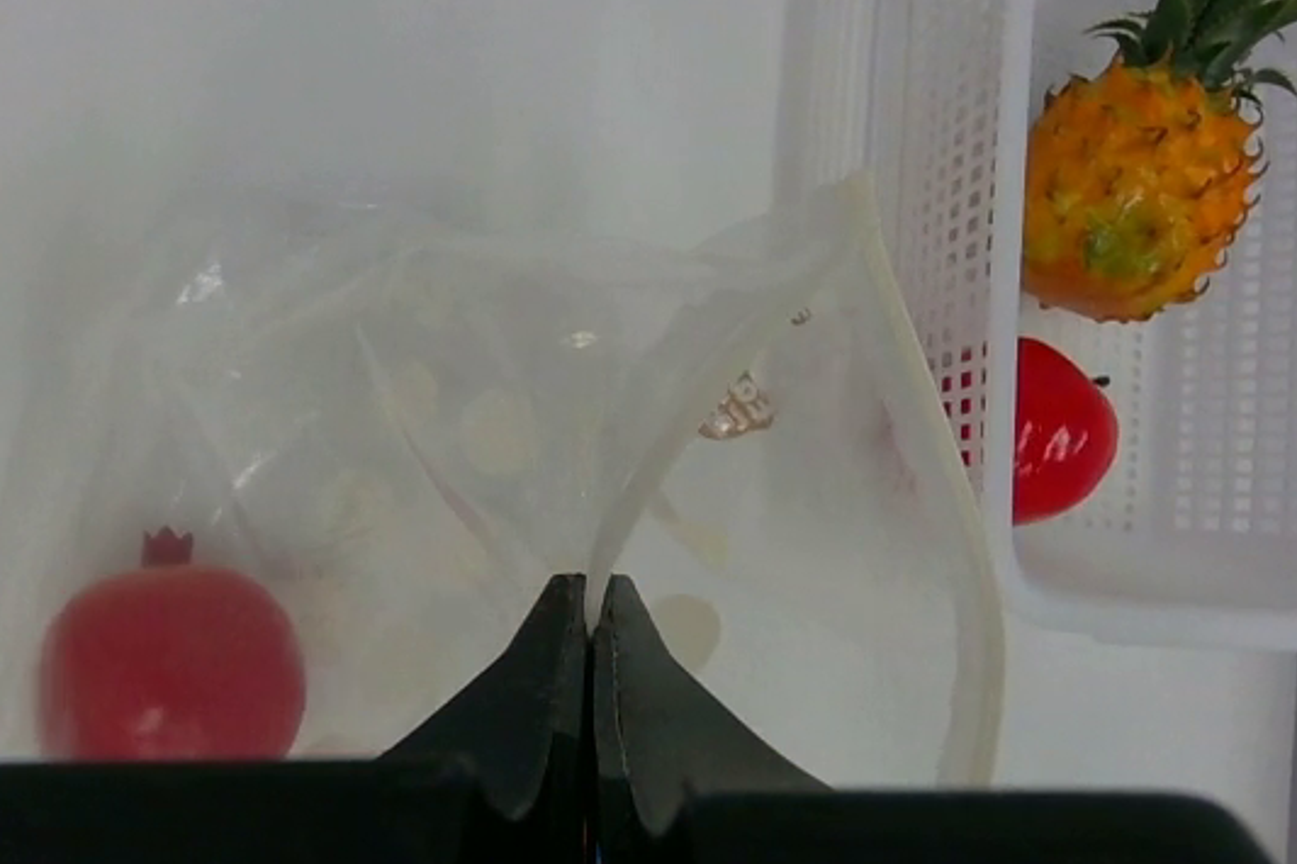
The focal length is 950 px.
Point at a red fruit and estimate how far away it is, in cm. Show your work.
Position in the image: (173, 658)
Opposite edges: (45, 644), (295, 644)
Size in the image = 295 - 45 = 250 px
Actual size ~ 7.1 cm
Distance = focal length * actual size / size in the image = 950 * 7.1 / 250 = 27.0 cm
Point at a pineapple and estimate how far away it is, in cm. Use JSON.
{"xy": [1142, 154], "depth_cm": 39.1}
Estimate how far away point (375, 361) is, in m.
0.355
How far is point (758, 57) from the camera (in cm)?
42.9
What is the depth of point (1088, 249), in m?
0.403
